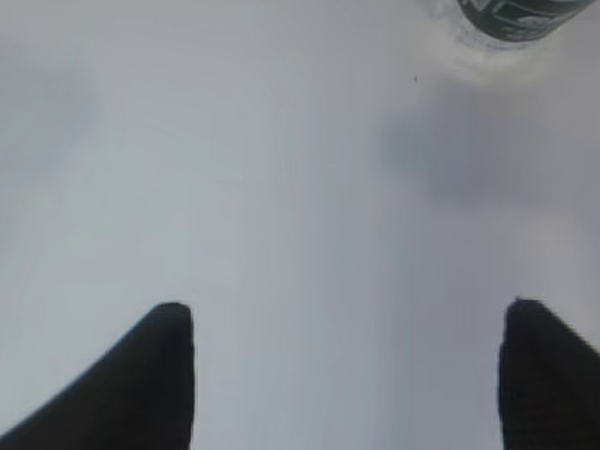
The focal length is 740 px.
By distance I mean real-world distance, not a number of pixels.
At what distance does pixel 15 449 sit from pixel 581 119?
334mm

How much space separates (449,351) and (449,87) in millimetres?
126

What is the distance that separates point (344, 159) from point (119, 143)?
0.104 metres

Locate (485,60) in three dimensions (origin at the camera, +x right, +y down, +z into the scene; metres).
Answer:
(0.092, -0.081, 0.356)

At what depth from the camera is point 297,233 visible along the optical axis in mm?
344

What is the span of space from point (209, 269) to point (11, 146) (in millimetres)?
104

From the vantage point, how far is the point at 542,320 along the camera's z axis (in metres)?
0.110

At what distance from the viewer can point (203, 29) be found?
0.347 metres

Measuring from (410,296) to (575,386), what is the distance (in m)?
0.256

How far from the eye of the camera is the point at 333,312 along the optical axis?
343 millimetres

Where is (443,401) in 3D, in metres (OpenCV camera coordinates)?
(0.066, 0.080, 0.344)

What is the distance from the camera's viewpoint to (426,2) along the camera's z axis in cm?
35.6

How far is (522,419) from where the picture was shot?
10.9cm

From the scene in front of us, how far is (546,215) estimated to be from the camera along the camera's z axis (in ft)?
1.161

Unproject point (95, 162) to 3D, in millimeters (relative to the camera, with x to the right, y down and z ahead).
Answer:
(-93, -29, 340)

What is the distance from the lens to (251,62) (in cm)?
34.8

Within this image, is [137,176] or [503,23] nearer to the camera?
[503,23]

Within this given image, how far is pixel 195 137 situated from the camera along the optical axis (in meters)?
0.344

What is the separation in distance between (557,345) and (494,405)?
0.260 meters

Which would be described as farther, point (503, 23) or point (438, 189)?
point (438, 189)
